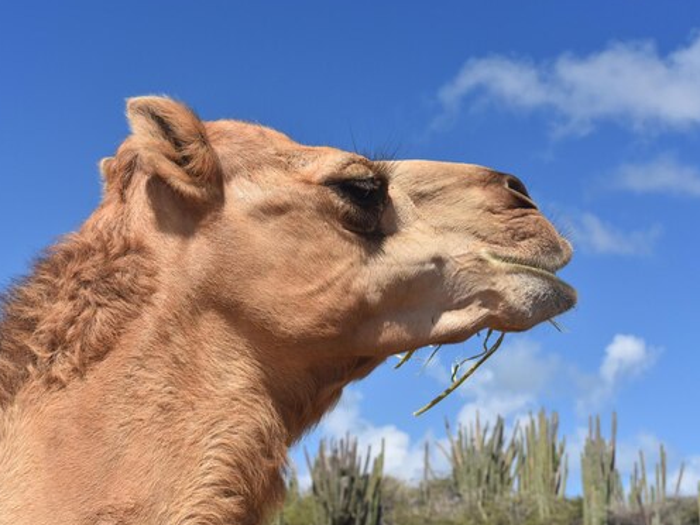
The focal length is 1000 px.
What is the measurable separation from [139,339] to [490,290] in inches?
52.7

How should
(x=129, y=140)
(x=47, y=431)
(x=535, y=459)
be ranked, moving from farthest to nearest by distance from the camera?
(x=535, y=459), (x=129, y=140), (x=47, y=431)

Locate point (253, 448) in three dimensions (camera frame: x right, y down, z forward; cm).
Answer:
(-32, 61, 326)

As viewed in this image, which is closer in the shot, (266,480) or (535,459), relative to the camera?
(266,480)

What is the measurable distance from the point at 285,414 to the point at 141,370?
60cm

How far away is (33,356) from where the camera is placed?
3199mm

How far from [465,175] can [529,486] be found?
65.3 feet

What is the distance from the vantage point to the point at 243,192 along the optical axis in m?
3.59

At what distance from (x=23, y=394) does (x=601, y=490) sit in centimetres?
1887

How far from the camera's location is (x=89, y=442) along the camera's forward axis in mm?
2974

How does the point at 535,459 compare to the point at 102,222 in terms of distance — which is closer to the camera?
the point at 102,222

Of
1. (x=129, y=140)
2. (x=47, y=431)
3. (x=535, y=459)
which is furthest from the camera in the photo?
(x=535, y=459)

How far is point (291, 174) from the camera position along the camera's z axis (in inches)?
146

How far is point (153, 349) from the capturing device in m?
3.20

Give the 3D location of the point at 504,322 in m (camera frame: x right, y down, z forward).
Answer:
(0.58, 0.23, 3.78)

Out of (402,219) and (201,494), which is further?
(402,219)

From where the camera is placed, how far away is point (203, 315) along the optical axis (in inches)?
132

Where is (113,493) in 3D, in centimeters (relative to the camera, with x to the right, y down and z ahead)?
(-70, 68, 291)

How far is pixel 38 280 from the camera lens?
3397mm

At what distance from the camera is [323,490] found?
1956 centimetres

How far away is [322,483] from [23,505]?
17202 mm

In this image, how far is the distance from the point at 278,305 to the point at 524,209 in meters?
1.16

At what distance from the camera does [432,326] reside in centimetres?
373
